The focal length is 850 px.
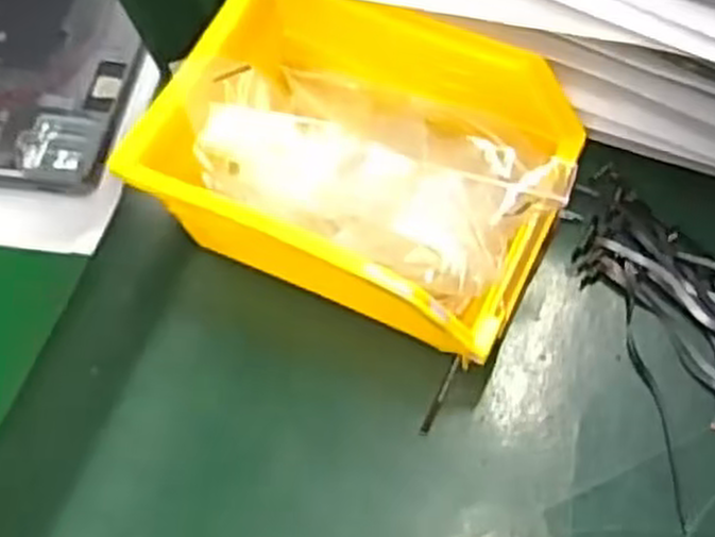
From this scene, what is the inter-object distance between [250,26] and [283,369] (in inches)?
5.25

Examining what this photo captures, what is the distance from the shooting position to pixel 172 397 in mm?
344

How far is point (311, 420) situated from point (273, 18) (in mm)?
161

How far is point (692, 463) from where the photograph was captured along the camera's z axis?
31.2cm

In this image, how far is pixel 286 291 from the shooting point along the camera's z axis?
0.35 metres

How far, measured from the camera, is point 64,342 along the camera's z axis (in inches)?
14.19

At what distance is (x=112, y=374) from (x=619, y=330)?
0.20 metres

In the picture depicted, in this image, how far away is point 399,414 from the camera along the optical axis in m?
0.33

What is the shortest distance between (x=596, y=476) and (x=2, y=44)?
0.34m

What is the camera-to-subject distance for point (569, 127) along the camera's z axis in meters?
0.33

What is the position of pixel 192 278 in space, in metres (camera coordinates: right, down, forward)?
(-0.064, 0.004, 0.358)

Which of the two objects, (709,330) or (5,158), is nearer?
(709,330)

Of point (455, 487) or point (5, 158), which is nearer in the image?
point (455, 487)

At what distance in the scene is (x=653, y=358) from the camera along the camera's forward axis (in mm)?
329

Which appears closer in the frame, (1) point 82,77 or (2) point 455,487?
(2) point 455,487

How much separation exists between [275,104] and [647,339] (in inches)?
6.88

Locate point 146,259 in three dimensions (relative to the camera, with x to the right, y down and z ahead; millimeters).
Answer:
(-83, -3, 365)

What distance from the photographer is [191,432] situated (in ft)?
1.11

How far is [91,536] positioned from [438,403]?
0.13 meters

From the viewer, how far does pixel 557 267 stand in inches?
13.71

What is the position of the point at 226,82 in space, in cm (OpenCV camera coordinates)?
(-4.6, -6.8, 32.6)
